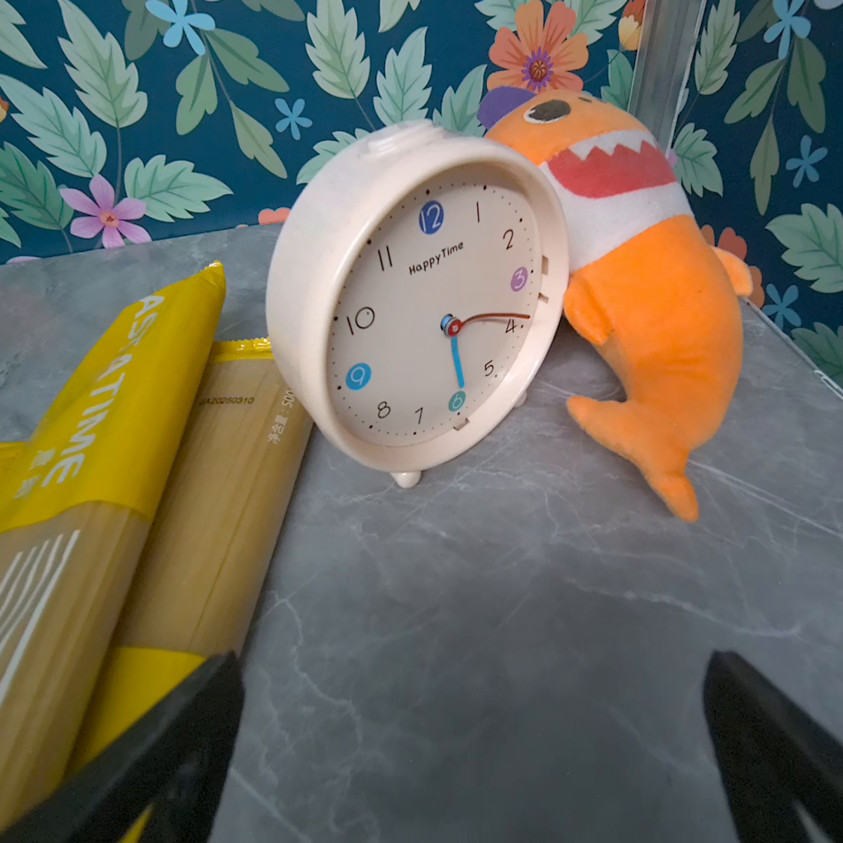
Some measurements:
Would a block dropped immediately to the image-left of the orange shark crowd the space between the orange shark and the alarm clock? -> yes
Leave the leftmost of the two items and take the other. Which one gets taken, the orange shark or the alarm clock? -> the orange shark
